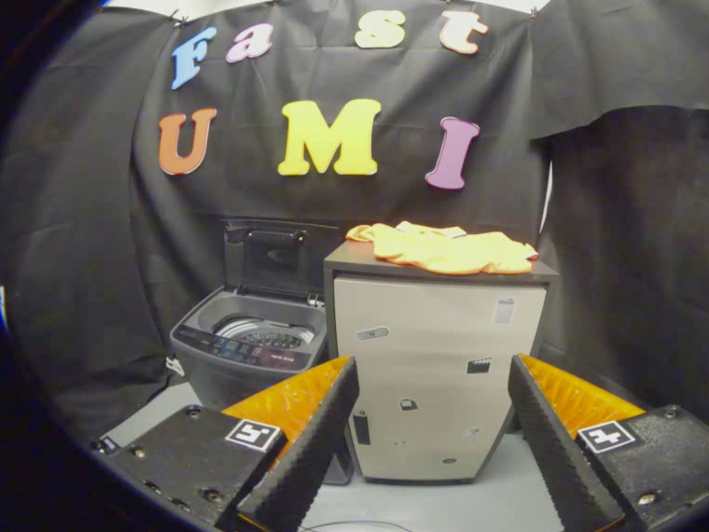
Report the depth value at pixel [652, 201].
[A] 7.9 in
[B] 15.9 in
B
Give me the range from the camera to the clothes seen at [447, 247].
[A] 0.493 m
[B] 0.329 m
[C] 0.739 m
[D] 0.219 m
A
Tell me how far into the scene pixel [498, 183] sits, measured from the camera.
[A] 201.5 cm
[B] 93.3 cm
B
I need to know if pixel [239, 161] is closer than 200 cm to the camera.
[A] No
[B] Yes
B
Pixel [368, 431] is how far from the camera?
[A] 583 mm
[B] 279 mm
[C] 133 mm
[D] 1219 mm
A
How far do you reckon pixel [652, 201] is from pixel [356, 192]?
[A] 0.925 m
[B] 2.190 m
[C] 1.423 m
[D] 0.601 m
A
